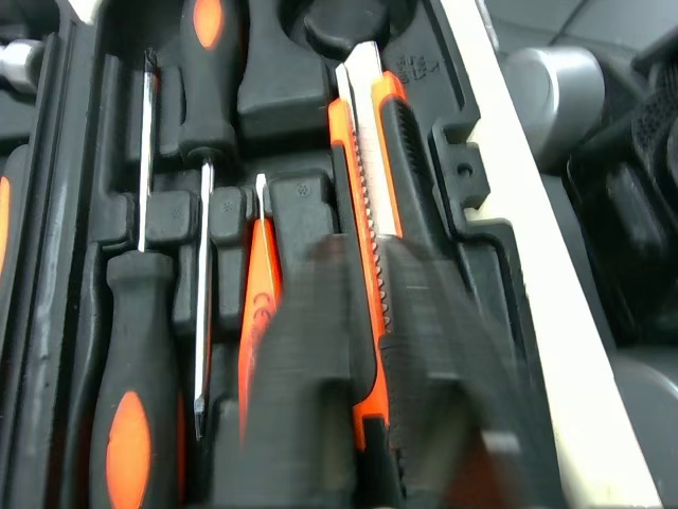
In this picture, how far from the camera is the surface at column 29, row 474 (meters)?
Maybe 0.118 m.
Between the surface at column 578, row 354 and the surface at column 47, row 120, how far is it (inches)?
8.3 in or so.
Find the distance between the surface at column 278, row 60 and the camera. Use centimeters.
Maybe 17.3 cm.
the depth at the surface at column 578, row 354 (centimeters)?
I'd say 13.2 cm.
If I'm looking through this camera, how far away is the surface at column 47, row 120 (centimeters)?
Roughly 16.1 cm.
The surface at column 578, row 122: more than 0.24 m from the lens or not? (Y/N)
Y.
